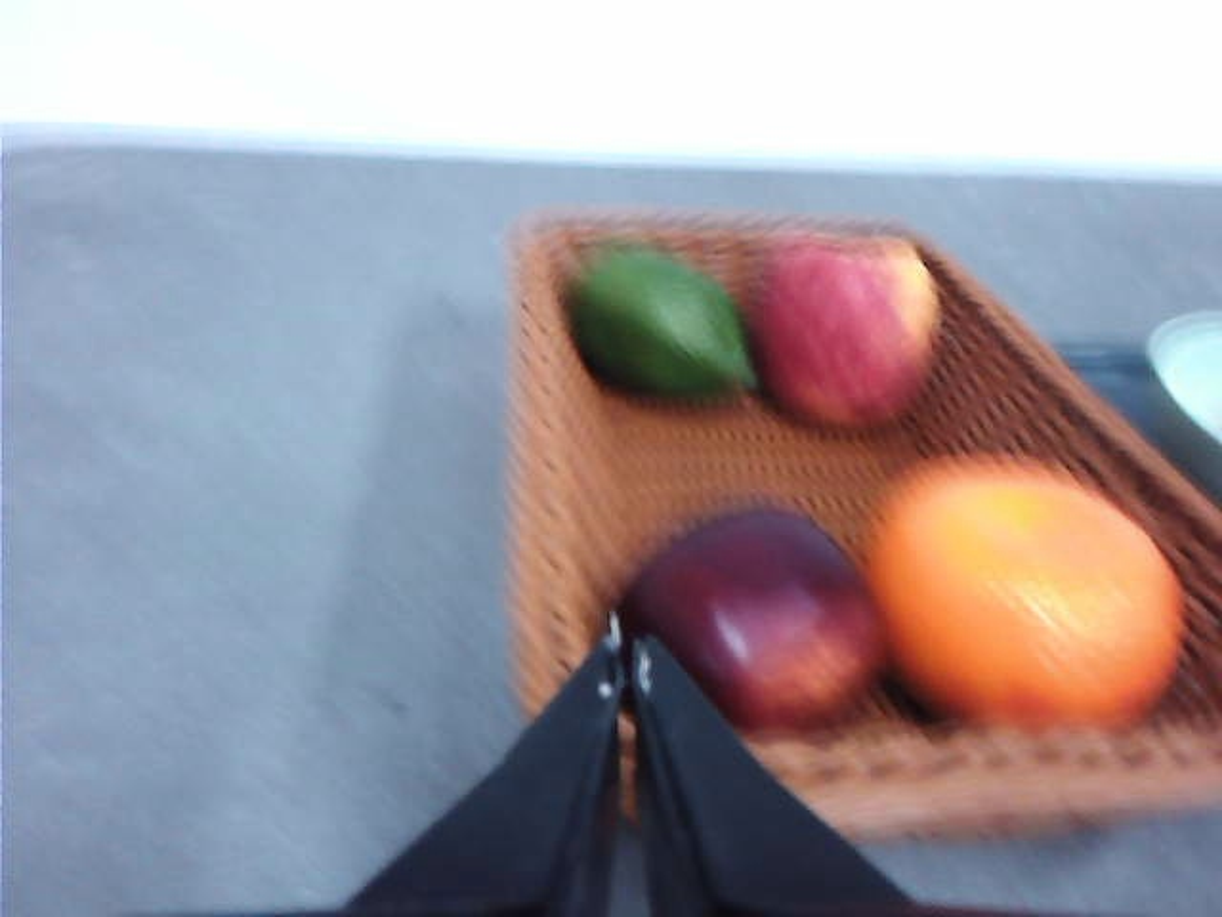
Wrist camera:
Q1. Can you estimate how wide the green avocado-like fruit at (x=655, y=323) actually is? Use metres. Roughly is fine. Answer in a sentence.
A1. Edge to edge, the green avocado-like fruit at (x=655, y=323) spans 0.07 metres.

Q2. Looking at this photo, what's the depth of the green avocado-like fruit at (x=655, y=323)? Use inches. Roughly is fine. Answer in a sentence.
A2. The green avocado-like fruit at (x=655, y=323) appears at a camera distance of 14 inches.

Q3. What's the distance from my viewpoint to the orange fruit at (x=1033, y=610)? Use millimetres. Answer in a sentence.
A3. The orange fruit at (x=1033, y=610) sits 206 millimetres from the camera.

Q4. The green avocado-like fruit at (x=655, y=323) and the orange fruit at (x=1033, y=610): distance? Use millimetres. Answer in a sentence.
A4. The actual distance between the green avocado-like fruit at (x=655, y=323) and the orange fruit at (x=1033, y=610) is close to 186 millimetres.

